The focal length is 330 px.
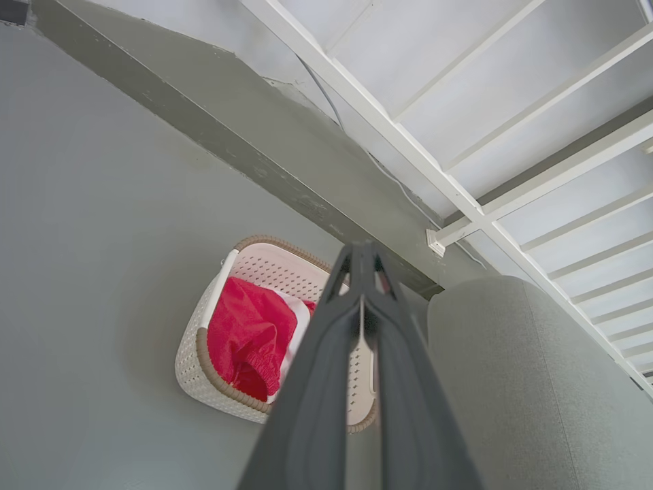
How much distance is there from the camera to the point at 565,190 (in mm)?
998

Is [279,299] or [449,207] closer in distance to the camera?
[279,299]

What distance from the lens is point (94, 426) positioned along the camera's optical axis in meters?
0.385

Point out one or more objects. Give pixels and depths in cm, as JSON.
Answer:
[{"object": "basket", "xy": [201, 361], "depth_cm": 36.1}]

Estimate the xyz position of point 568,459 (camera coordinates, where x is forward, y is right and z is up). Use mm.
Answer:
(429, 334, -298)

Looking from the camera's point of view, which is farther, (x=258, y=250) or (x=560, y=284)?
(x=560, y=284)

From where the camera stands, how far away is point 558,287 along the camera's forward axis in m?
1.085

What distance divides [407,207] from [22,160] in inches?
34.48

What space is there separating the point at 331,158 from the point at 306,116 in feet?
0.439

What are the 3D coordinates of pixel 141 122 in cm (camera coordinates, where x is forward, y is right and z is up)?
(61.2, -33.7, 22.5)

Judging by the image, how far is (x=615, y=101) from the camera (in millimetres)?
830

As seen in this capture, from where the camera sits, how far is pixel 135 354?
44.5cm

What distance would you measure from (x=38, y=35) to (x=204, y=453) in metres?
0.714

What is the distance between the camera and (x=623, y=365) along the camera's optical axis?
1.259 metres

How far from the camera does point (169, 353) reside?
1.545 ft

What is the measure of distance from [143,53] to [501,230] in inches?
37.58

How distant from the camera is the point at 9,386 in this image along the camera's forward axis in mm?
354
